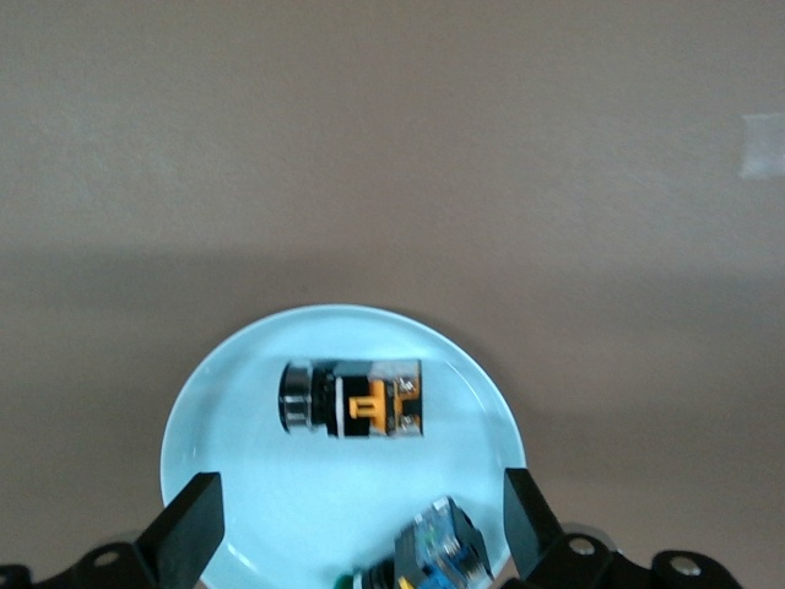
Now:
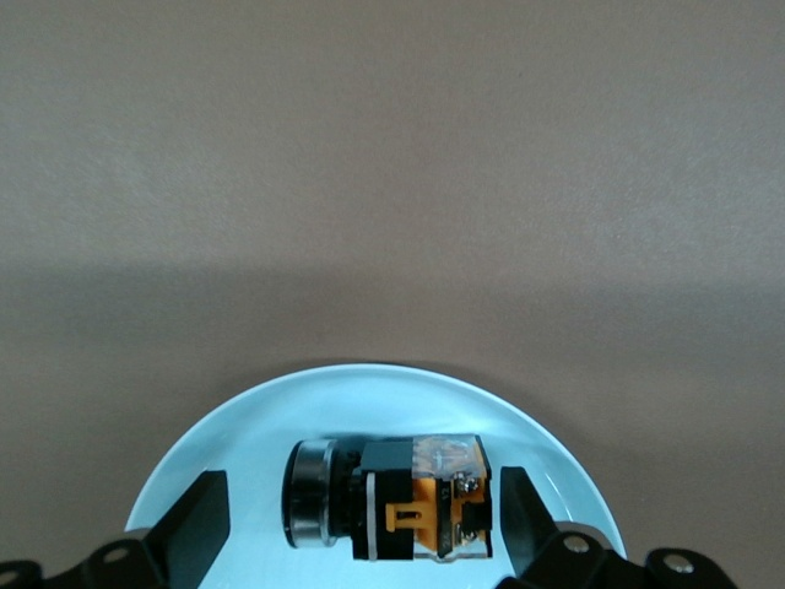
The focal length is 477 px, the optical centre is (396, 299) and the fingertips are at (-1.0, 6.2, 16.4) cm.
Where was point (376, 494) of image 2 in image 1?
[343, 391]
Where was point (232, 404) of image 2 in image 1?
[241, 334]
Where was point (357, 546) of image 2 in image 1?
[330, 427]
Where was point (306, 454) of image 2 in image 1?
[294, 370]
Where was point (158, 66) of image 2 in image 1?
[182, 85]
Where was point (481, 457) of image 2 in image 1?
[419, 370]
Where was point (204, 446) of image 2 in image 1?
[221, 366]
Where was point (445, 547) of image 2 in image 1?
[390, 427]
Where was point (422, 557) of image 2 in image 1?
[375, 435]
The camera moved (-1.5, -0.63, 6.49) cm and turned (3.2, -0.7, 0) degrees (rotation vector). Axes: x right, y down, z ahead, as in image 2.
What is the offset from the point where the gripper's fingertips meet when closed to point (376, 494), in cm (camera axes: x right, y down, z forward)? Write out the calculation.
Same point in image 1: (343, 391)
Lens distortion: small
Without the rotation = (343, 391) rotated by (-3.2, 0.7, 0) degrees = (348, 419)
Shift in y = 419 - 494 = -75 px
Pixels from centre = 419 - 299 = 120 px
Depth = (focal length · move down - pixels from centre · move ahead) / shift = (477 · (-0.63) - 120 · 6.49) / (-75) = (-300.51 - 778.8) / (-75) = -1079.31 / (-75) = 14.4 cm
Right of the camera = (x - centre x) · depth / focal length = (376 - 396) · 14.4 / 477 = -0.6 cm
Down from the camera = (y - centre y) · depth / focal length = (494 - 299) · 14.4 / 477 = 5.9 cm
From the fingertips = (right, down, depth) - fingertips = (-0.6, 5.9, 14.4) - (-1.0, 6.2, 16.4) = (0.4, -0.3, -2.0) cm
Between the fingers? yes
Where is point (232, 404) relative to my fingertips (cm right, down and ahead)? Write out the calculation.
Same point in image 1: (241, 334)
Lens distortion: small
Without the rotation = (241, 334) rotated by (-3.2, 0.7, 0) degrees = (247, 361)
Shift in y = 361 - 404 = -43 px
Pixels from centre = 361 - 299 = 62 px
Depth = (focal length · move down - pixels from centre · move ahead) / shift = (477 · (-0.63) - 62 · 6.49) / (-43) = (-300.51 - 402.38) / (-43) = -702.89 / (-43) = 16.3 cm
Right of the camera = (x - centre x) · depth / focal length = (232 - 396) · 16.3 / 477 = -5.6 cm
Down from the camera = (y - centre y) · depth / focal length = (404 - 299) · 16.3 / 477 = 3.6 cm
From the fingertips = (right, down, depth) - fingertips = (-5.6, 3.6, 16.3) - (-1.0, 6.2, 16.4) = (-4.6, -2.6, -0.1) cm
Between the fingers? no
